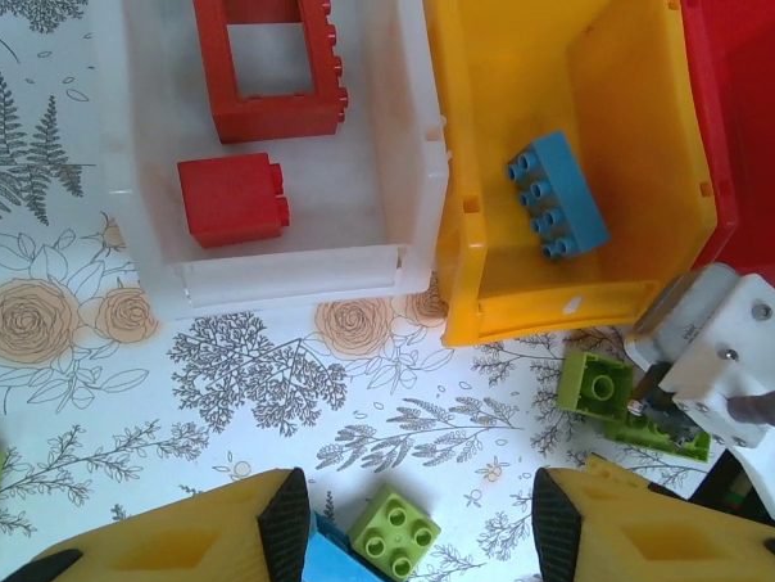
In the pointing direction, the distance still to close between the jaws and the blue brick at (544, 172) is 0.191 metres.
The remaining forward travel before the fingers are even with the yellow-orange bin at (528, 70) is 0.253 metres.
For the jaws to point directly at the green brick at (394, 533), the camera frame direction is down.
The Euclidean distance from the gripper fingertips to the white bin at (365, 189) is 0.196 metres.
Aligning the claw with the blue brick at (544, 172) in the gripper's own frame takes 0.066 metres to the right and 0.023 metres up.
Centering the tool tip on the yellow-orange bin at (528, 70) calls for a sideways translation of 0.066 metres to the right.
